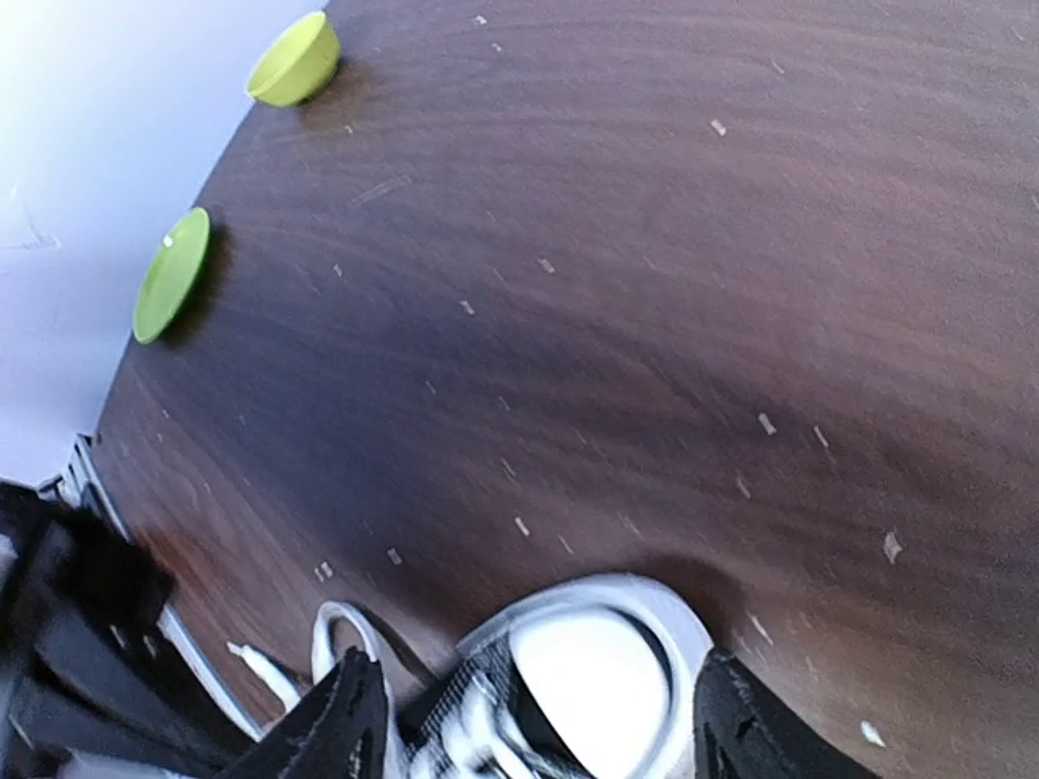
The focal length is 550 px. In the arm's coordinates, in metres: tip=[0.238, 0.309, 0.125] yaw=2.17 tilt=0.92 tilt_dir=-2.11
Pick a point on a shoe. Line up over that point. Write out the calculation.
Shoe: at (572, 685)
Spot straight below the gripper: (657, 645)
Gap right in the image ≈ -0.028 m
Gap up in the image ≈ -0.013 m
Image right, in the arm's axes = (cos(yaw), sin(yaw)) = (cos(2.17), sin(2.17)) = (-0.564, 0.826)
Image up, in the arm's axes = (-sin(yaw), cos(yaw)) = (-0.826, -0.564)
Move = gap right × image right + gap up × image up = -0.028 × (-0.564, 0.826) + (-0.013) × (-0.826, -0.564) = (0.027, -0.016) m
Target = tip + move = (0.238, 0.309) + (0.027, -0.016) = (0.265, 0.293) m
Length of the move = √(0.027² + (-0.016)²) = 0.031 m
Already lined up (within 0.02 m)? 0.031 ≥ 0.02, so no
